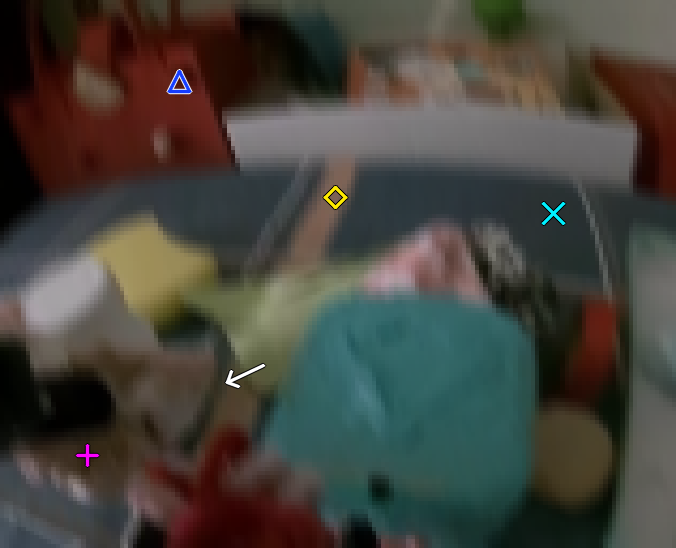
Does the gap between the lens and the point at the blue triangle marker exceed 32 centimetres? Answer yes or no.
Yes.
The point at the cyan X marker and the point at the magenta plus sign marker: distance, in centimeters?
Just about 33.4 centimetres.
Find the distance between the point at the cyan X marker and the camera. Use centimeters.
Maybe 34.2 centimetres.
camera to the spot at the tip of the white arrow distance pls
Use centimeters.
Close to 25.0 centimetres.
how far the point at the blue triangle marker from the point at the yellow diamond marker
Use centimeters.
Just about 20.7 centimetres.
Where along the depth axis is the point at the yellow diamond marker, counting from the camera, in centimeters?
Approximately 38.2 centimetres.
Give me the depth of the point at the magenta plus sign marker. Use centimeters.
The camera is 12.8 centimetres from the point at the magenta plus sign marker.
